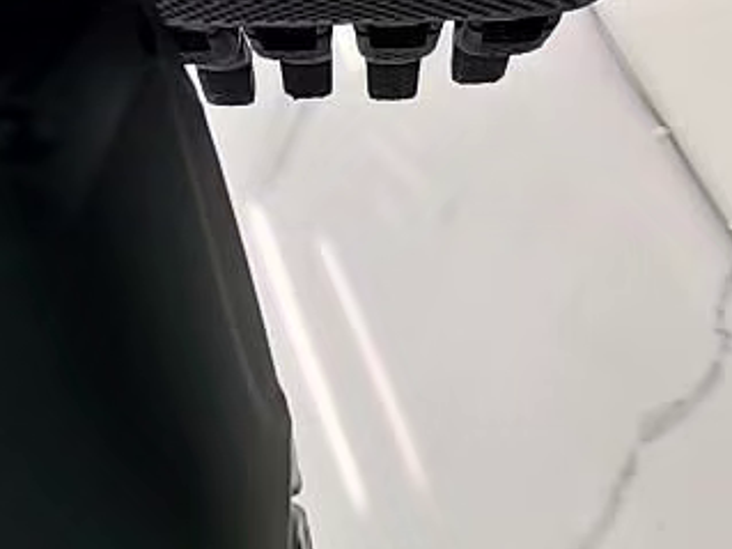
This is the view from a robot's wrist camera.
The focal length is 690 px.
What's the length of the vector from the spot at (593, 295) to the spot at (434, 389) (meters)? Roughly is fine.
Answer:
Just about 0.16 meters.
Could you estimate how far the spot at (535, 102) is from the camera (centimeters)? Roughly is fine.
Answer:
Approximately 63 centimeters.
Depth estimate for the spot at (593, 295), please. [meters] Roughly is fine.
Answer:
Roughly 0.58 meters from the viewpoint.
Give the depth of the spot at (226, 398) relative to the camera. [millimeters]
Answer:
64 millimeters from the camera.
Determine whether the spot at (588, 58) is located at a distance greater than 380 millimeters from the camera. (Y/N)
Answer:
Y
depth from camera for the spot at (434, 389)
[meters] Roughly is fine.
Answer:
It's roughly 0.62 meters from the lens.
